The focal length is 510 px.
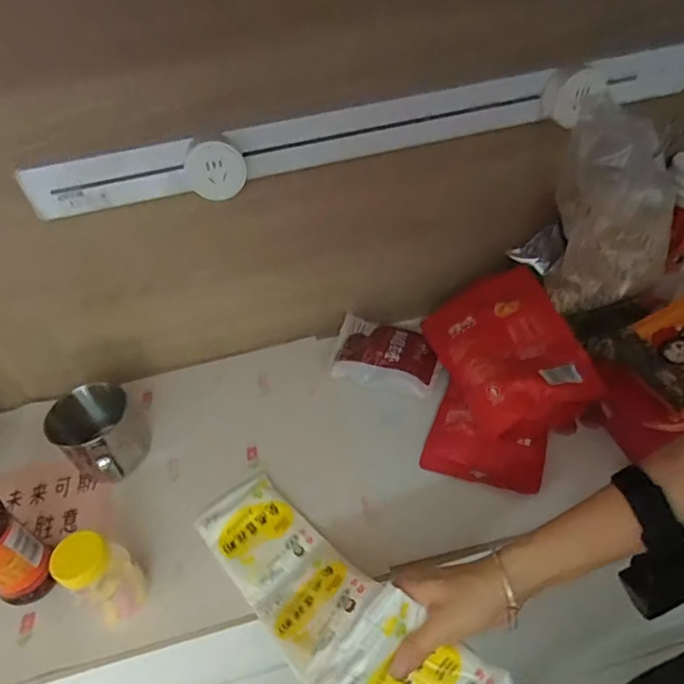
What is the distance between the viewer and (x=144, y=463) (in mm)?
610

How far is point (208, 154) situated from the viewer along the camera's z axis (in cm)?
50.4

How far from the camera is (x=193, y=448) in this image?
0.612m

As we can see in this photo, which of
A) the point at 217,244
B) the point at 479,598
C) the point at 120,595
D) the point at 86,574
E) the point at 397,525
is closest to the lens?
the point at 479,598

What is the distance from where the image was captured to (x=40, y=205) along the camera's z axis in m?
0.521

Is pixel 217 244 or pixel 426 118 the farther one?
pixel 217 244

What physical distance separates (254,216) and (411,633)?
0.458 m

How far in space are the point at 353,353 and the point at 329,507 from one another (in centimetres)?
20.6

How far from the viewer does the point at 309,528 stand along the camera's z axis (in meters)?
0.521

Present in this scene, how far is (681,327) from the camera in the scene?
0.577 m

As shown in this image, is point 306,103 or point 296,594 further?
point 306,103

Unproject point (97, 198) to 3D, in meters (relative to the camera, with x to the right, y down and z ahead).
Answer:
(-0.252, -0.148, 0.531)

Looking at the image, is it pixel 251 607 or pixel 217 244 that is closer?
pixel 251 607

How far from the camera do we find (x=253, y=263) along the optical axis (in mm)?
653

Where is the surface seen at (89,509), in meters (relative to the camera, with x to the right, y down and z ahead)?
(-0.289, 0.192, 0.577)

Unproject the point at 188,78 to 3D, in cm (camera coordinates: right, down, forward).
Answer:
(-15.9, -27.3, 54.0)

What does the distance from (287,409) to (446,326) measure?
0.234 meters

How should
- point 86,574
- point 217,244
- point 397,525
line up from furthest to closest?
point 217,244
point 397,525
point 86,574

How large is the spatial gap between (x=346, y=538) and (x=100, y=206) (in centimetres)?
43.5

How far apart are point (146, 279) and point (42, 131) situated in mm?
186

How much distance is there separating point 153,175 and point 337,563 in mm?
419

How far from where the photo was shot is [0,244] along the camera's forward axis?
57.0cm

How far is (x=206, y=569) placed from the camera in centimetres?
51.6
